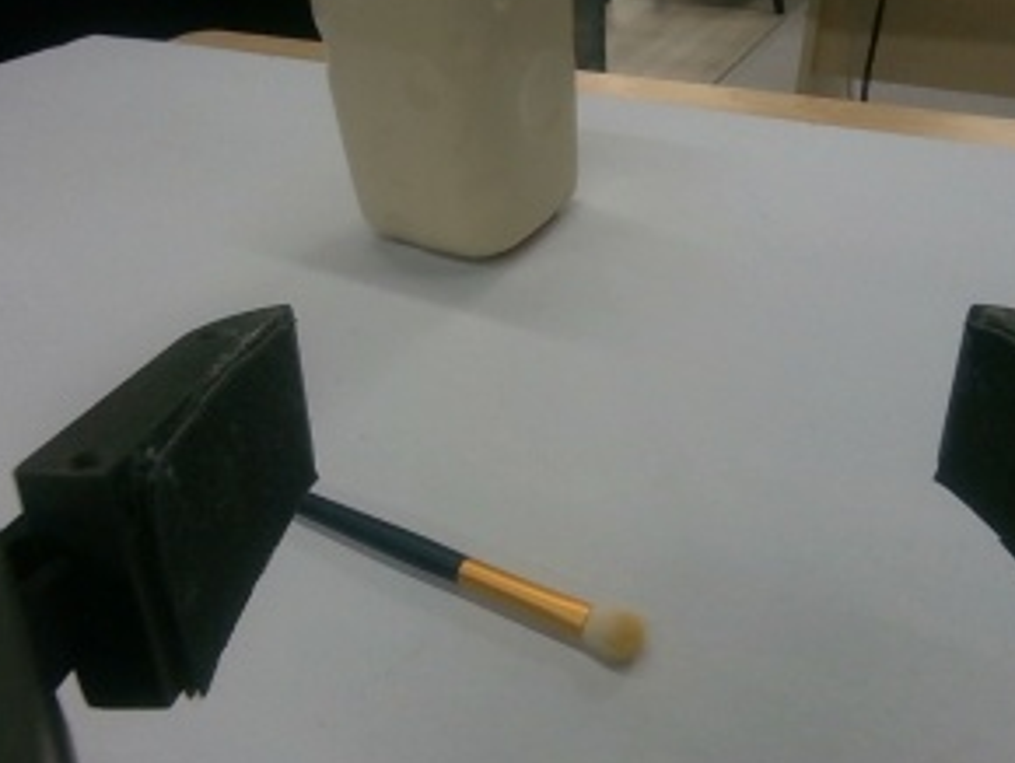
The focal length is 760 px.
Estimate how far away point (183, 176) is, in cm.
41.0
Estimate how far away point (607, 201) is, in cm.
36.3
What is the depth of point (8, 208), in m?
0.389
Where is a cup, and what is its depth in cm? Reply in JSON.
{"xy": [442, 15], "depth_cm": 25.6}
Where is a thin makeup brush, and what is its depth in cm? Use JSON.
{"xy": [607, 631], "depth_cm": 17.7}
